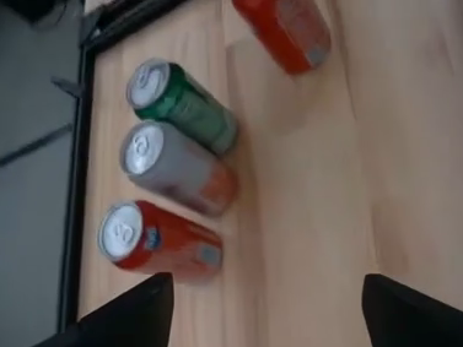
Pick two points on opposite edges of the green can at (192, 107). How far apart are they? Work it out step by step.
Real size ≈ 12.9 cm
Edge pixels: (131, 78), (238, 129)
Size in pixels = √((238 − 131)² + (129 − 78)²) = 119 px
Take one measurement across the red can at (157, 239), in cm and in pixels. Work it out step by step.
Real size ≈ 12.5 cm
Edge pixels: (100, 228), (222, 252)
Size in pixels = √((222 − 100)² + (252 − 228)²) = 124 px
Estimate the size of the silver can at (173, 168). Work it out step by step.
Real size ≈ 12.6 cm
Edge pixels: (126, 136), (227, 205)
Size in pixels = √((227 − 126)² + (205 − 136)²) = 122 px
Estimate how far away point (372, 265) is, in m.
0.35
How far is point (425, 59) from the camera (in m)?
0.37
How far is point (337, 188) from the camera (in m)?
0.38
